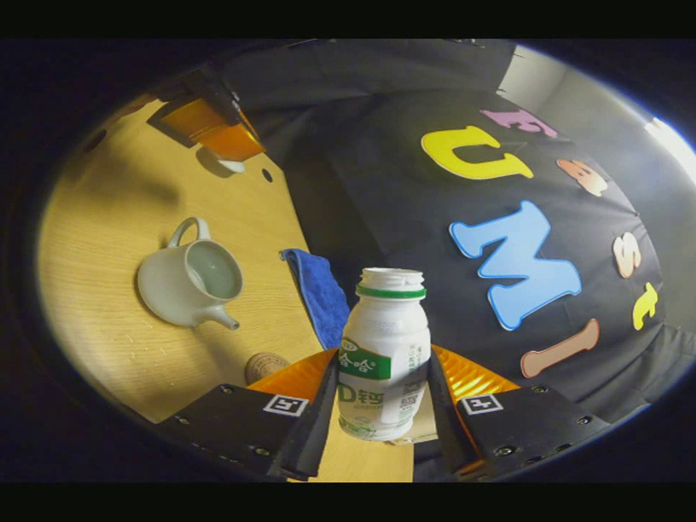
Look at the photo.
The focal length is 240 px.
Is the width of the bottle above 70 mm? No
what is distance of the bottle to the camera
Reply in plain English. The bottle sits about 115 mm away.
